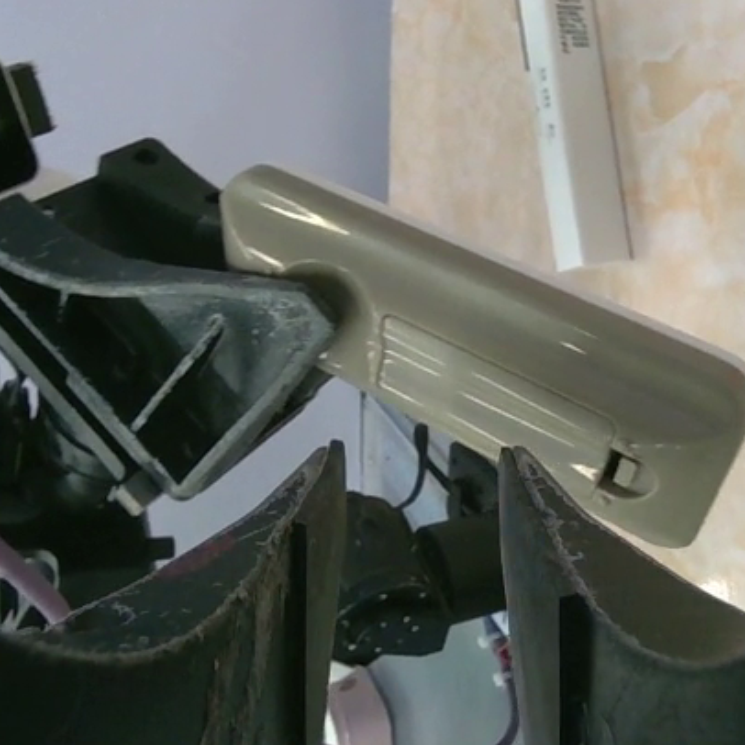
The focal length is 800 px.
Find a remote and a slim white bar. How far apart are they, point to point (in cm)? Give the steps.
Remote: at (490, 345), depth ≈ 16.6 cm
Slim white bar: at (573, 98), depth ≈ 37.1 cm
Gap in the image plane ≈ 12.8 cm
Depth gap = 37.1 - 16.6 = 20.5 cm
Straight-line distance = √(gap in the image plane² + depth gap²) = √(12.8² + 20.5²) = 24.2 cm
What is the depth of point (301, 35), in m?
0.623
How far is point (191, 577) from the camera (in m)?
0.086
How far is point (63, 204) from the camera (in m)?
0.244
